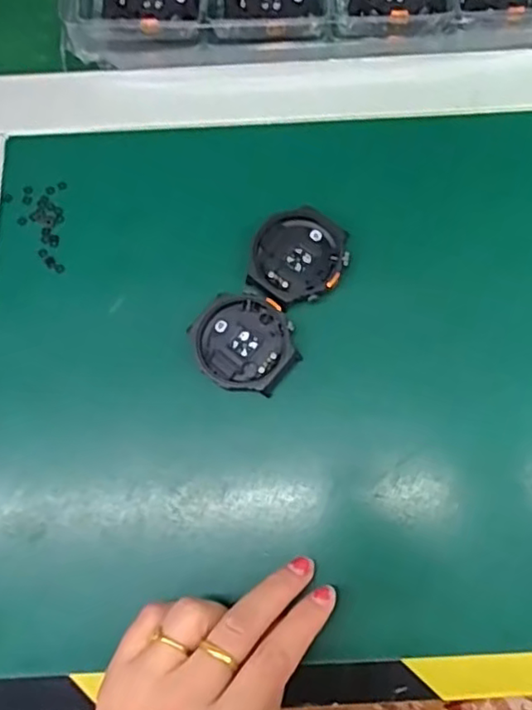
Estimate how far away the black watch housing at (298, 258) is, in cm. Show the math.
Endpoints: (249, 260), (350, 260)
Physical size ≈ 5.4 cm
Size in pixels = 350 - 249 = 101 px
Focal length ≈ 620 px
Distance from the camera = focal length × physical size / size in pixels = 620 × 5.4 / 101 = 33.1 cm
